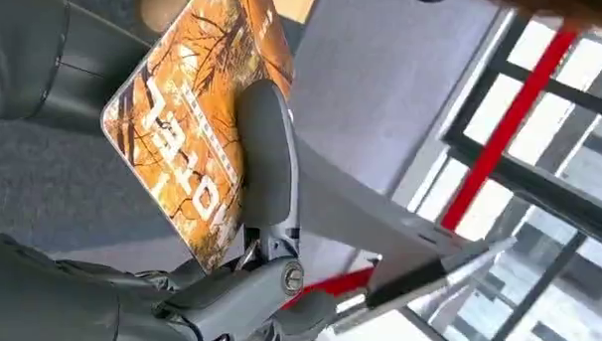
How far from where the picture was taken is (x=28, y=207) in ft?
4.45

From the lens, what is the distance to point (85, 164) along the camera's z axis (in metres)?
1.44

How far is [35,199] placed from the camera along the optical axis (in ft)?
4.47

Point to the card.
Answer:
[199, 104]

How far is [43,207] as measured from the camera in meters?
1.40
